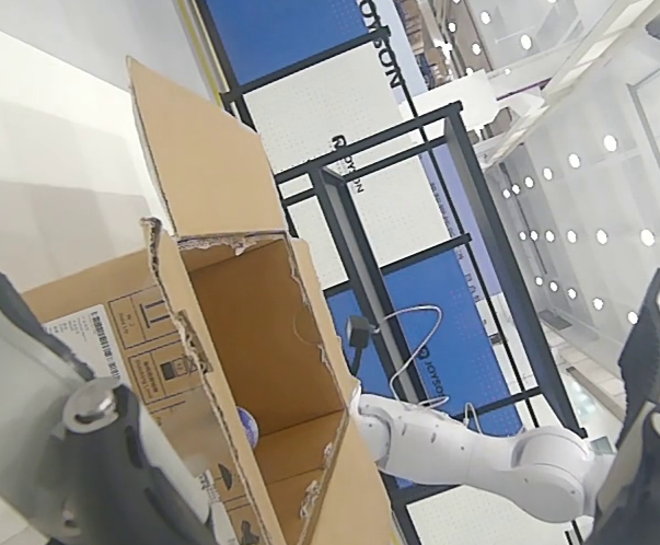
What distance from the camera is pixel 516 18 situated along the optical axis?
5479mm

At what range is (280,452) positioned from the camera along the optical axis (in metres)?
0.573

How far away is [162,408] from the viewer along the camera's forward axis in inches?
13.39

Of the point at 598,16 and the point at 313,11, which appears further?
the point at 598,16

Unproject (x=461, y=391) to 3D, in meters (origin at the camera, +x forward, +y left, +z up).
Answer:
(3.333, -0.844, -0.768)

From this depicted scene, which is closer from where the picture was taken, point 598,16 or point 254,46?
point 254,46

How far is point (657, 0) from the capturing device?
14.203 ft

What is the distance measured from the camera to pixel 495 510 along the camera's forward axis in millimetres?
3365

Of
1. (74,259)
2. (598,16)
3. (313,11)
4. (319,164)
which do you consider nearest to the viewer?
(74,259)

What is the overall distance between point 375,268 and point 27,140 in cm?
109.9

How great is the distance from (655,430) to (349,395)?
1.968 ft

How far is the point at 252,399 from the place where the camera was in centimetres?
63.7

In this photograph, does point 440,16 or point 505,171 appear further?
point 505,171

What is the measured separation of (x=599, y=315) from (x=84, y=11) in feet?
20.248

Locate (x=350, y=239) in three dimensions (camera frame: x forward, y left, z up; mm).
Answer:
(1282, -51, 81)

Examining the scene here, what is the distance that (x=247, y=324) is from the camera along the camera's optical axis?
2.038 ft

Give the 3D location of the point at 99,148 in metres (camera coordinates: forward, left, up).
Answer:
(0.622, 0.262, 0.141)

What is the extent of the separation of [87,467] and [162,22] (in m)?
3.351

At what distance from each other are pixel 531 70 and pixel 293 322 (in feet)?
18.424

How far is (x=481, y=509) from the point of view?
3380 mm

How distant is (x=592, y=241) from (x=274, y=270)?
6456mm

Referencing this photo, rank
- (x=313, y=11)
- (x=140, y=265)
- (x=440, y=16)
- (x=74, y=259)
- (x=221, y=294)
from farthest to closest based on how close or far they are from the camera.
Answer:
(x=440, y=16) > (x=313, y=11) > (x=221, y=294) > (x=74, y=259) > (x=140, y=265)

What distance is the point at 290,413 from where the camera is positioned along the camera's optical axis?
630 millimetres
